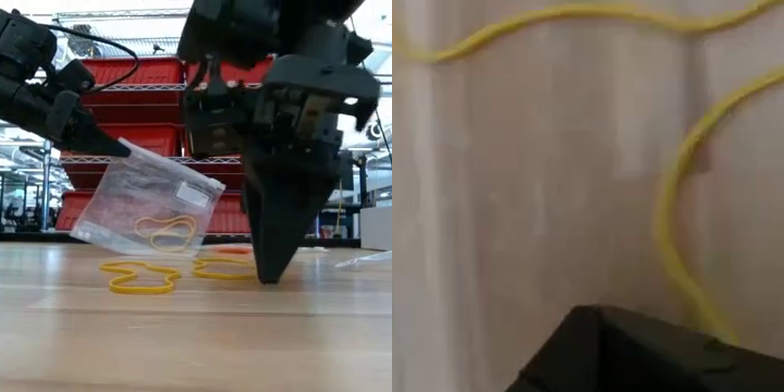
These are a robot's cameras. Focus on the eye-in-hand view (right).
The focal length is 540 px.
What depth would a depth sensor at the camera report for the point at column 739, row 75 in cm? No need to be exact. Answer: 9
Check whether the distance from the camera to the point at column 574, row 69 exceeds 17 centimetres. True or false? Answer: False.
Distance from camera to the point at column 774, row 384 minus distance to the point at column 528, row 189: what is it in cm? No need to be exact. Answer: -4
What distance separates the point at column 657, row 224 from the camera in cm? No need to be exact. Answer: 10
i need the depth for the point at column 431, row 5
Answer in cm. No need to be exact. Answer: 10
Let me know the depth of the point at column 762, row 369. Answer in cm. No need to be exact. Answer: 6
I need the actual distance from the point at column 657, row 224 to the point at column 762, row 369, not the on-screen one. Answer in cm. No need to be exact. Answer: 4
